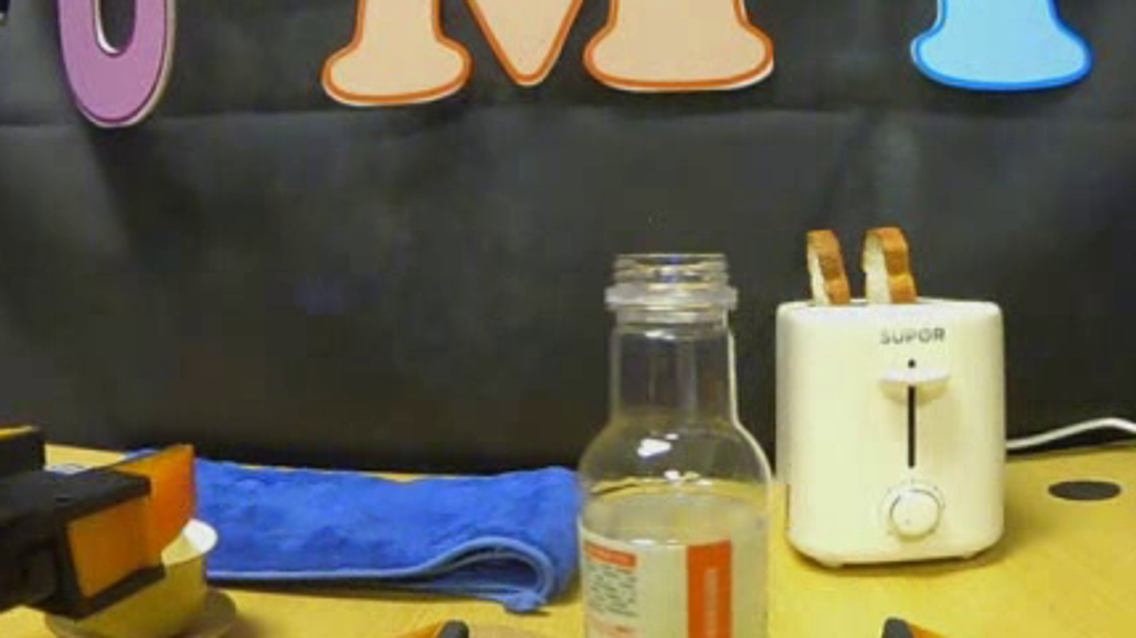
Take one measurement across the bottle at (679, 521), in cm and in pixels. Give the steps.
True span: about 6.3 cm
Edges: (581, 521), (771, 521)
Span in the image = 771 - 581 = 190 px
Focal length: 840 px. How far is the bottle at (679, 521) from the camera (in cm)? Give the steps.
Depth = focal length * true span / span in the image = 840 * 6.3 / 190 = 27.9 cm
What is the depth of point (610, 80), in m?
0.708
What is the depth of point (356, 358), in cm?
73.3
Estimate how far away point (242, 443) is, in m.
0.736
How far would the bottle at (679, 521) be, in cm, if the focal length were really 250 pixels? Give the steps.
Depth = focal length * true span / span in the image = 250 * 6.3 / 190 = 8.3 cm
